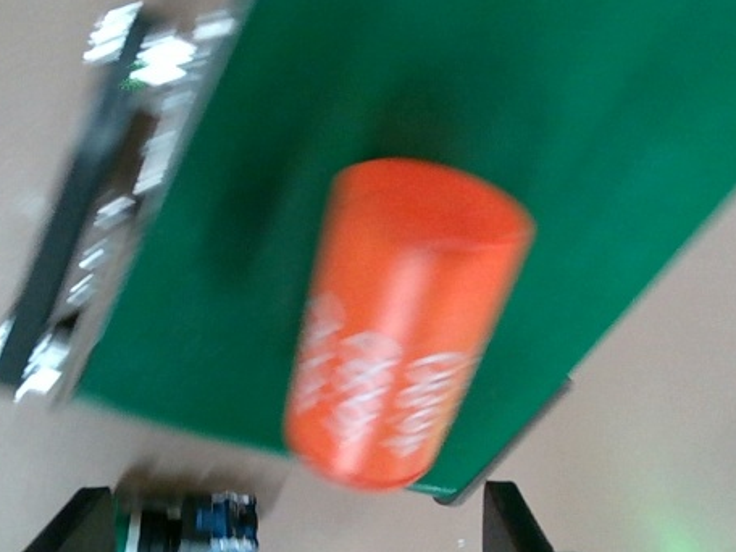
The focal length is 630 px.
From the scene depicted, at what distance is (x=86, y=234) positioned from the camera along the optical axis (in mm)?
180

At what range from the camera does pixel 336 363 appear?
0.16 meters

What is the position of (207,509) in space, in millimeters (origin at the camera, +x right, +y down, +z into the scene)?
(-85, 123, 328)

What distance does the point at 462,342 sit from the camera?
0.16 meters

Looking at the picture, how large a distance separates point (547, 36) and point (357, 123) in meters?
0.05

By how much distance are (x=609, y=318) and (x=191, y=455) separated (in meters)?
0.22

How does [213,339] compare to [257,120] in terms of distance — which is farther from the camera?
[213,339]

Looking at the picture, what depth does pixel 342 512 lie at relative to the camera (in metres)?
0.36

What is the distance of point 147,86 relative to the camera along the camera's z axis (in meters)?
0.17

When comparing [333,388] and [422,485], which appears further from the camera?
[422,485]

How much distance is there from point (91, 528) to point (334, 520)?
0.25m

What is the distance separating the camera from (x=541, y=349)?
208 mm

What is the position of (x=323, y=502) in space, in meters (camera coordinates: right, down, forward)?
(-0.025, 0.127, 0.353)

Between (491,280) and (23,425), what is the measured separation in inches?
9.72

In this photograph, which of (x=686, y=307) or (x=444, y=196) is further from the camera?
(x=686, y=307)

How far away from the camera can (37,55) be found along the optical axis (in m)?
0.20

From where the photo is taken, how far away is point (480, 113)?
158 millimetres

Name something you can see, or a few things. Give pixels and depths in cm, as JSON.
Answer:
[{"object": "orange cylinder", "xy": [402, 328], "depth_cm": 15.0}]
